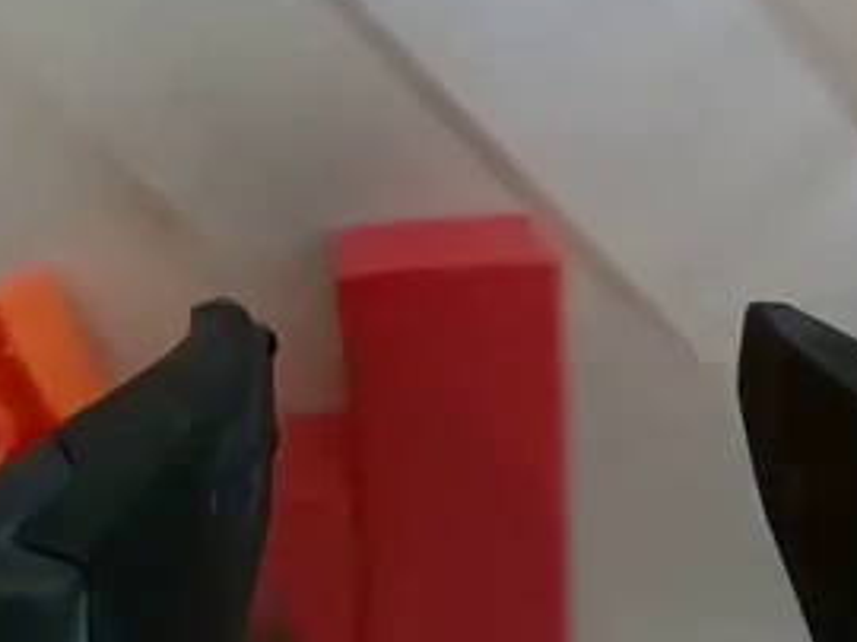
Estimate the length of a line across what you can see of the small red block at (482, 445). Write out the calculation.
True size ≈ 2.8 cm
Edge pixels: (353, 454), (562, 440)
Apparent size = sqrt((562 - 353)^2 + (454 - 440)^2) = 209 px
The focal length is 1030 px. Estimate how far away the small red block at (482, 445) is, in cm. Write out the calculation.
Distance from the camera = focal length * true size / apparent size = 1030 * 2.8 / 209 = 13.8 cm
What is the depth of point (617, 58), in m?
0.160
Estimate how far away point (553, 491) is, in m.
0.140
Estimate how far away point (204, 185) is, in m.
0.161
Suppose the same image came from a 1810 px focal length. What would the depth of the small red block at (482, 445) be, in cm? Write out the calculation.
Distance from the camera = focal length * true size / apparent size = 1810 * 2.8 / 209 = 24.2 cm
